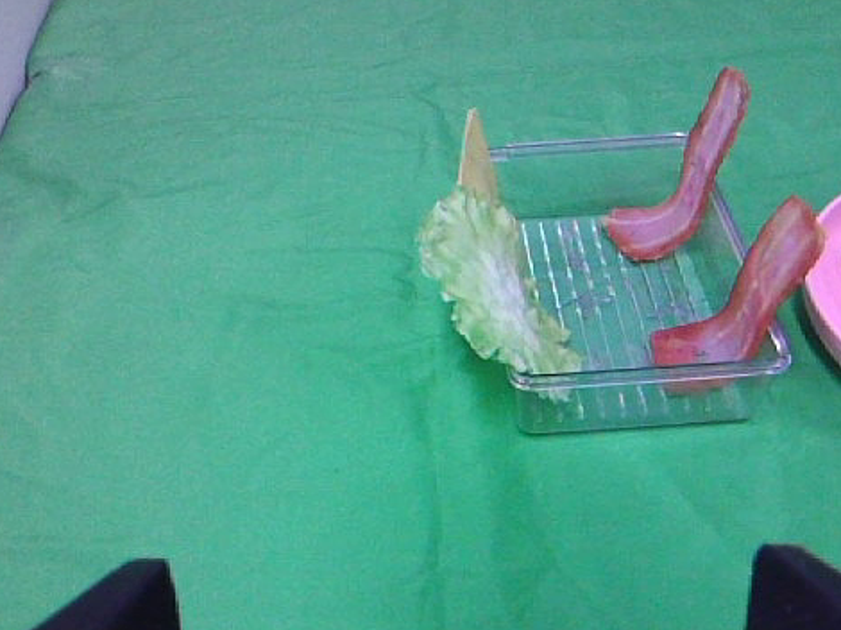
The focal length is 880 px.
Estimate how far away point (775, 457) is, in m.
0.437
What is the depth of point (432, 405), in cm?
46.3
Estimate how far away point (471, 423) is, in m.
0.455
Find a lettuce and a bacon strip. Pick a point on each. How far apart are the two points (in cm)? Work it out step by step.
Lettuce: pixel (471, 246), depth ≈ 43.8 cm
Bacon strip: pixel (786, 251), depth ≈ 42.1 cm
Offset across the image ≈ 14.9 cm
Depth offset = 43.8 − 42.1 = 1.7 cm
Distance = √(offset across the image² + depth offset²) = √(14.9² + 1.7²) = 15.0 cm
